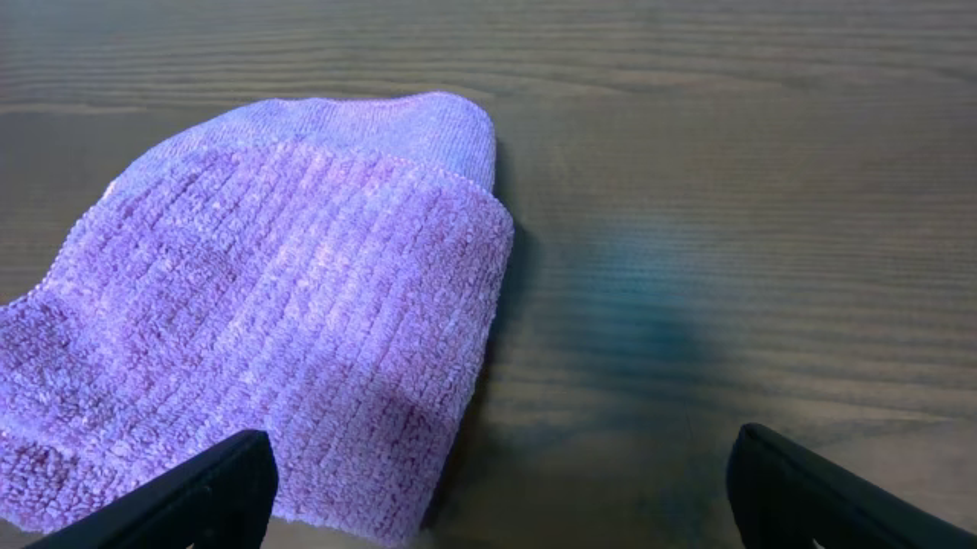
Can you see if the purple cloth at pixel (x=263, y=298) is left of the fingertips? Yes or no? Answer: yes
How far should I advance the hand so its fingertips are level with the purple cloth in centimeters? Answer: 7.1 cm
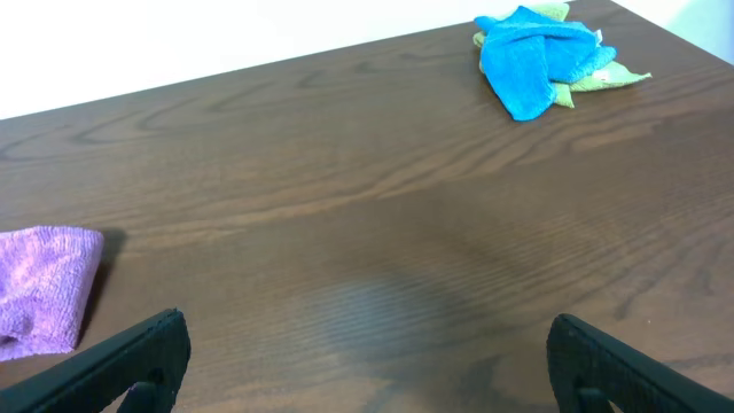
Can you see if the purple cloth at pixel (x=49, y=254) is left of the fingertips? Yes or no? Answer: yes
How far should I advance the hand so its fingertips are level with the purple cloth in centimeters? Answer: 20.8 cm
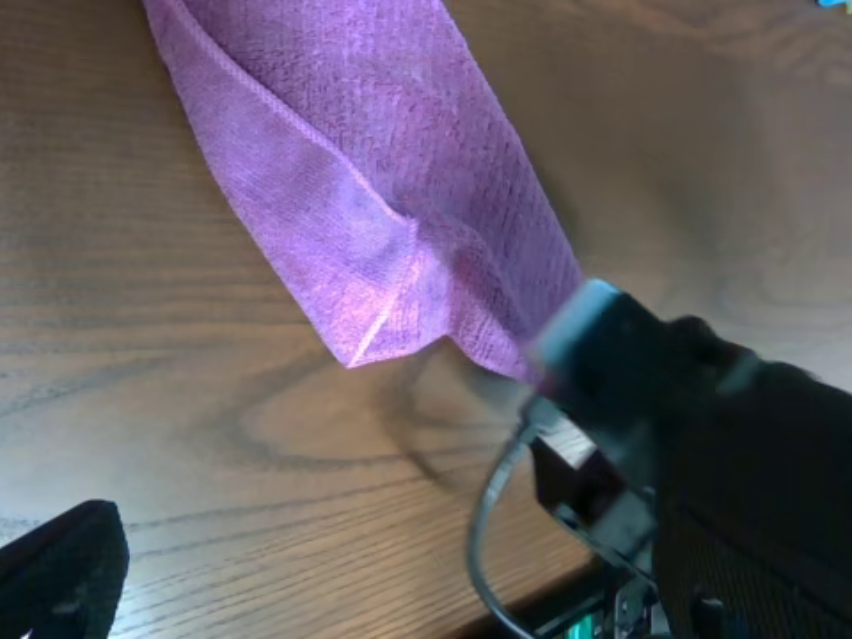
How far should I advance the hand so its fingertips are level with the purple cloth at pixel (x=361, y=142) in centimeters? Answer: 21.0 cm
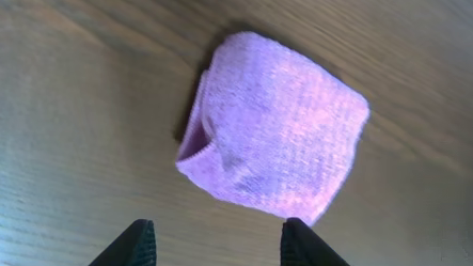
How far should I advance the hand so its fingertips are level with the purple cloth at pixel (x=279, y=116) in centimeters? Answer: 16.6 cm
